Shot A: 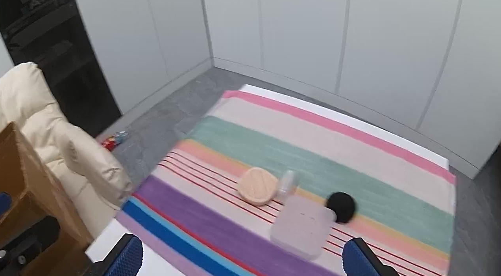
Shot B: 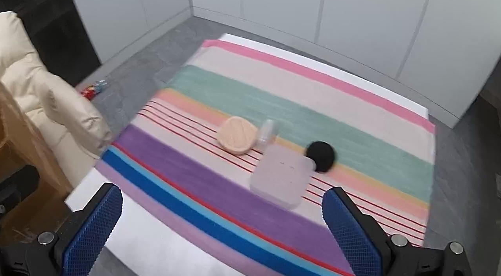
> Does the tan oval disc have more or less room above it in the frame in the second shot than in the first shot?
Less
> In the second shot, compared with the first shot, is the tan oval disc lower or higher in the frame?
Higher
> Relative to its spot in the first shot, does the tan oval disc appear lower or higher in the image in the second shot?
Higher
